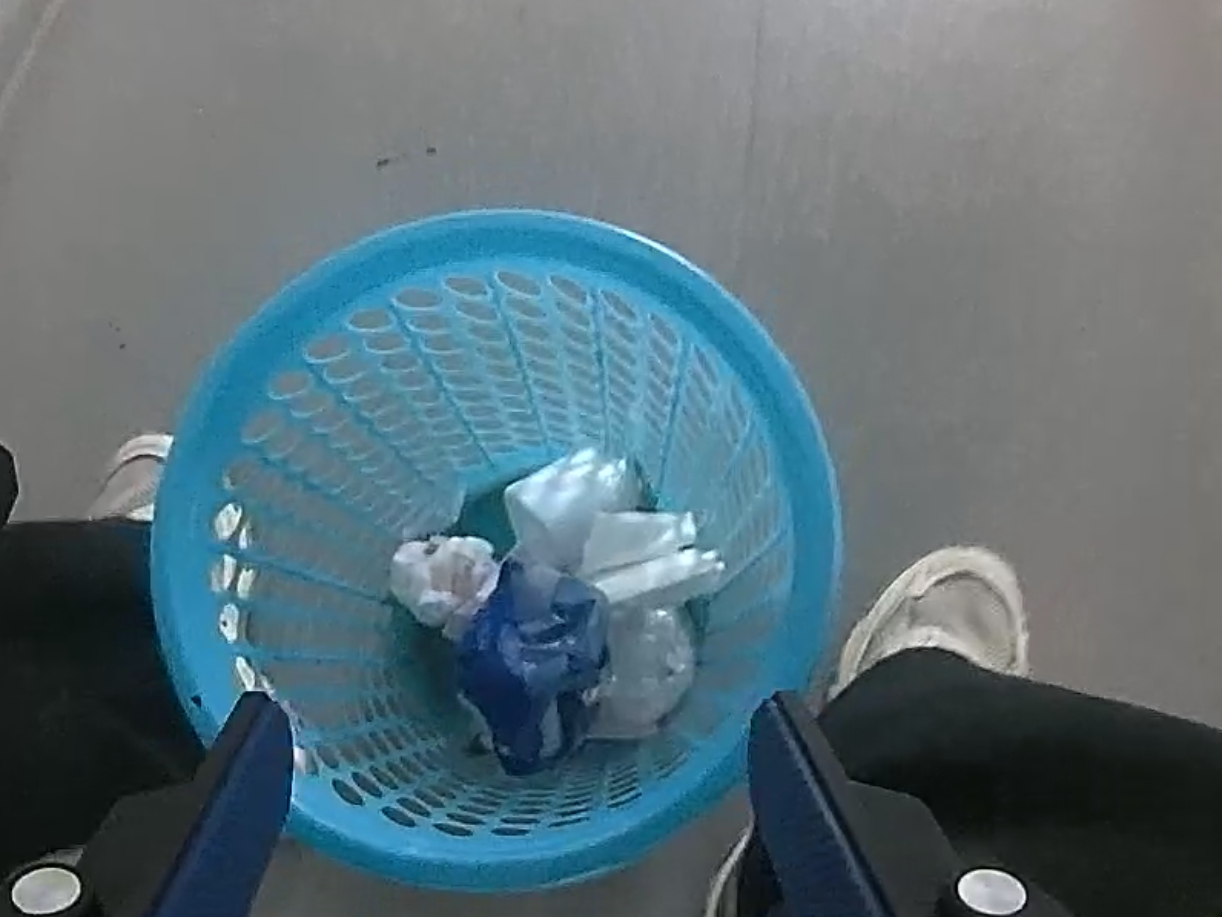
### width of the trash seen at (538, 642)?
69 millimetres or so.

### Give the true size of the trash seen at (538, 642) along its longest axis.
Estimated 102 millimetres.

